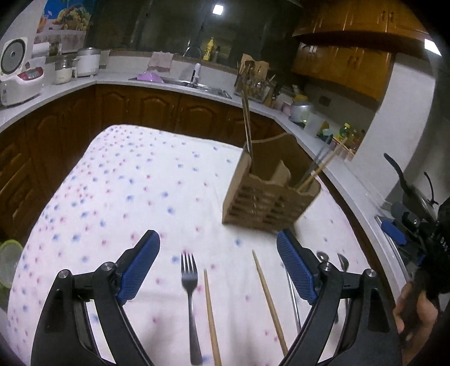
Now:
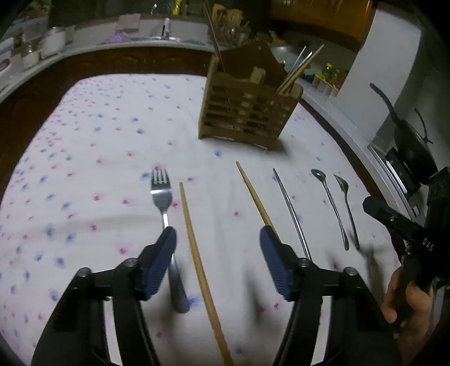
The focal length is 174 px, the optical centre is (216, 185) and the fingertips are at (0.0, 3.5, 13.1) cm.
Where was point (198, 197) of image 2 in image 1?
[218, 283]
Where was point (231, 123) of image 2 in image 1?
[253, 215]
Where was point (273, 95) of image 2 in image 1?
[293, 195]
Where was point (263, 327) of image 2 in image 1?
out of view
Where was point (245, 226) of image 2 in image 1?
[253, 308]
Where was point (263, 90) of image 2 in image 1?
[286, 191]
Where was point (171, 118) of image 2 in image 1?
[198, 198]
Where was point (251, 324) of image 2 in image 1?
out of view
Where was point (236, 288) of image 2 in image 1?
[239, 352]
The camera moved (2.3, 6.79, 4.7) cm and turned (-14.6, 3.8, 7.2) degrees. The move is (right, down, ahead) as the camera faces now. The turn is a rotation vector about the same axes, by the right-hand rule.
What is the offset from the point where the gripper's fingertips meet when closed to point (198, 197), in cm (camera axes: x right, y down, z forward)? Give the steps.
In image 1: (218, 283)
Lens distortion: too large to triangulate
Depth by eye ≈ 20.9 cm
Right of the camera = (x - centre x) * depth / focal length = (198 - 216) * 20.9 / 174 = -2.2 cm
Down from the camera = (y - centre y) * depth / focal length = (197 - 185) * 20.9 / 174 = 1.4 cm
Offset = (right, down, depth) - fingertips = (-2.2, 1.4, 20.9) - (0.0, 3.5, 13.1) = (-2.2, -2.1, 7.8) cm
Is that point where the fingertips would close? no
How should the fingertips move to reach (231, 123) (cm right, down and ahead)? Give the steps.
In image 1: (253, 215)
Lens distortion: too large to triangulate
Depth by eye ≈ 26.9 cm
Right of the camera ≈ 2.4 cm
Down from the camera ≈ -10.0 cm
Offset = (right, down, depth) - fingertips = (2.4, -10.0, 26.9) - (0.0, 3.5, 13.1) = (2.4, -13.5, 13.8) cm
Is that point where the fingertips would close? no
